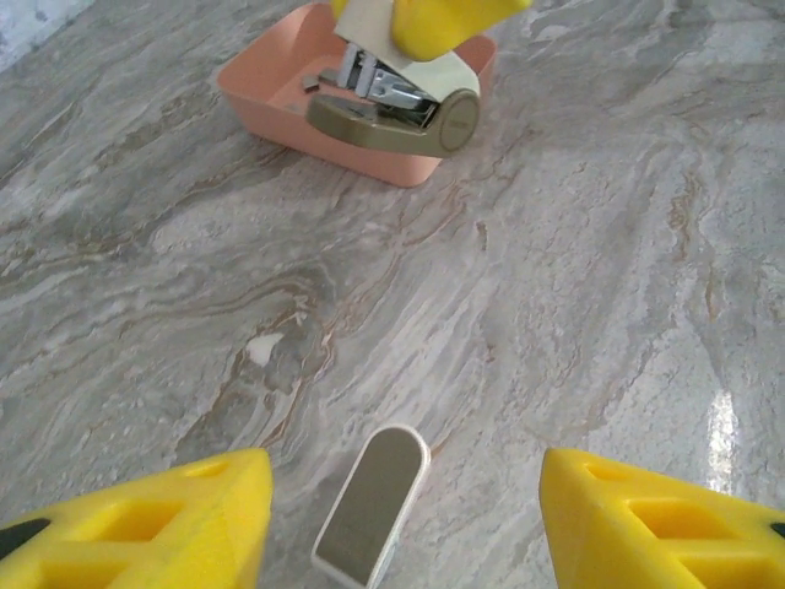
Q1. Which direction, left or right, aligns the end effector with the shallow salmon-pink rectangular tray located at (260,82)?
A1. left

Q2. Does pointing the jaws straight at the stapler require an upward or a downward shift in the gripper camera image?
A2. up

Q3. If the hand keeps moving straight where it points, how far until the fingertips are level with the stapler?
A3. 104 mm

Q4. Relative to the gripper, how far over to the left or right is the stapler?
A4. 2 mm to the right

Q5. How far in front of the end effector tip, along its axis, is the shallow salmon-pink rectangular tray?
A5. 354 mm

